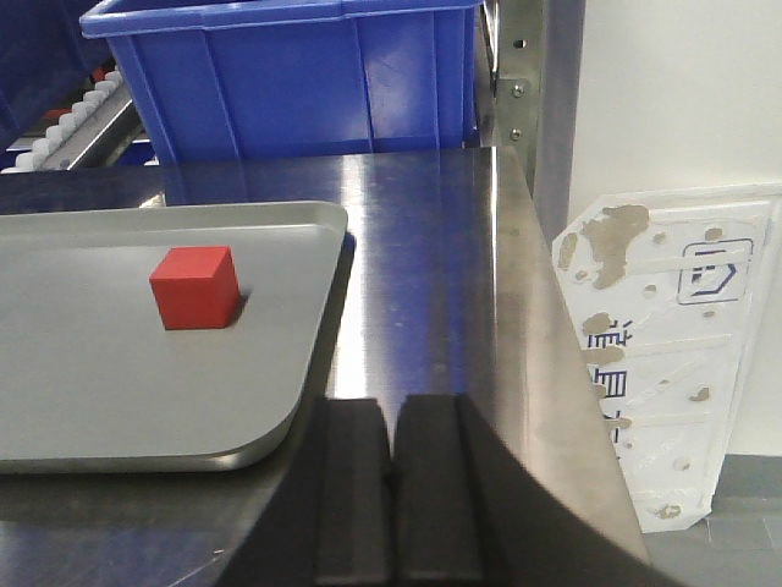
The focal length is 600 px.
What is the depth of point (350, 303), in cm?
35.5
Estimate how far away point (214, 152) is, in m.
0.60
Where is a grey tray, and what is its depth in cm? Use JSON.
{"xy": [106, 391], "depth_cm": 31.6}
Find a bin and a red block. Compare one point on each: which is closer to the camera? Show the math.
Bin: pixel (259, 78), depth: about 55.1 cm
Red block: pixel (193, 281), depth: about 32.8 cm
Comparison: 32.8 < 55.1
Closer to the camera: red block
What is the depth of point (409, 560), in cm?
7.2
